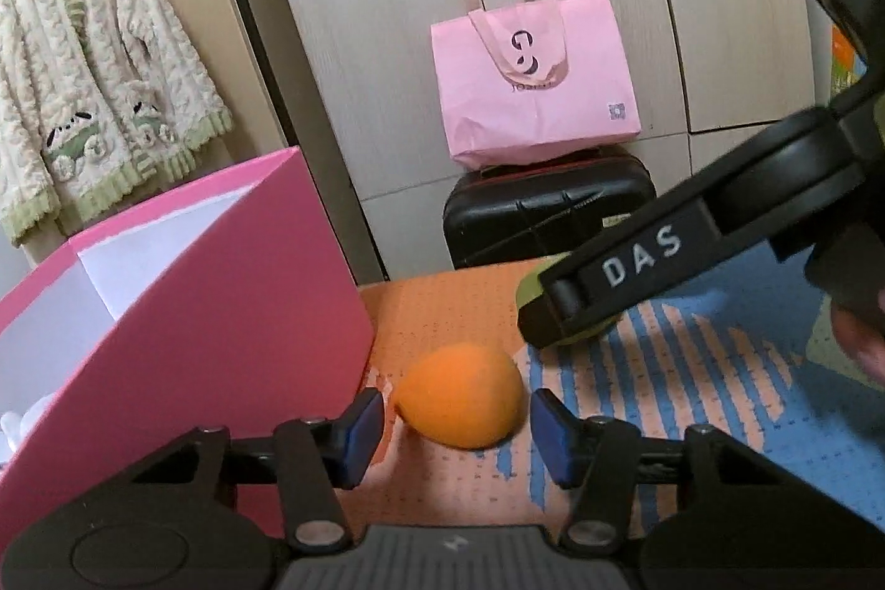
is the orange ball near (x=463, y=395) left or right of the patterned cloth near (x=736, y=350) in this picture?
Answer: Left.
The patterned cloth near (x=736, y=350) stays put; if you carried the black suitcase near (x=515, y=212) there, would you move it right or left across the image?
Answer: Right.
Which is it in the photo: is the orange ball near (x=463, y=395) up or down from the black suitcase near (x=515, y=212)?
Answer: Down.
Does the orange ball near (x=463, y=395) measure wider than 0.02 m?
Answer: Yes.
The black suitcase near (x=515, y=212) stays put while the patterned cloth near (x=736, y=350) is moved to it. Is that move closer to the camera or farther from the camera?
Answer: Farther.
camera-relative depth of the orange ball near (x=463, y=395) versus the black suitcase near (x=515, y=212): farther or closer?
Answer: Closer.
